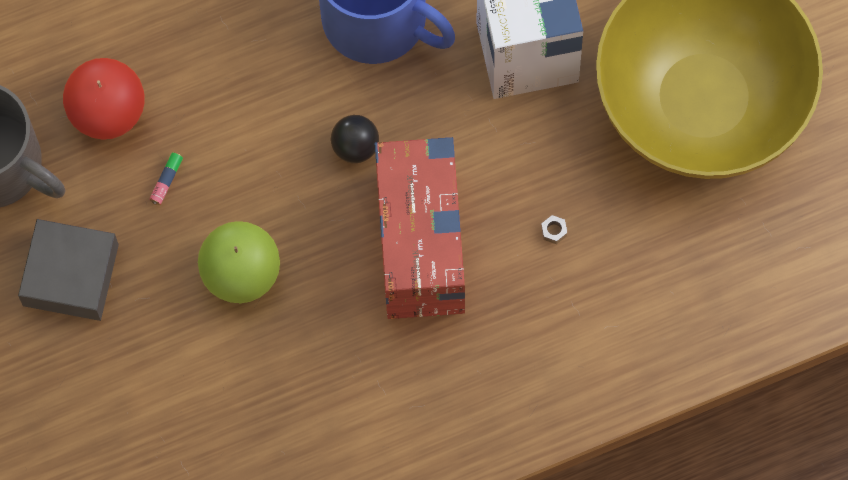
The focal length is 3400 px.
**Question:** The bowl @ x=709, y=81: less than 4 metres from camera?
**Answer:** yep

**Question:** The mug @ x=21, y=154: less than 5 metres from camera?
**Answer:** yep

**Question:** The spot at x=587, y=214: less than 2 metres from camera?
**Answer:** nope

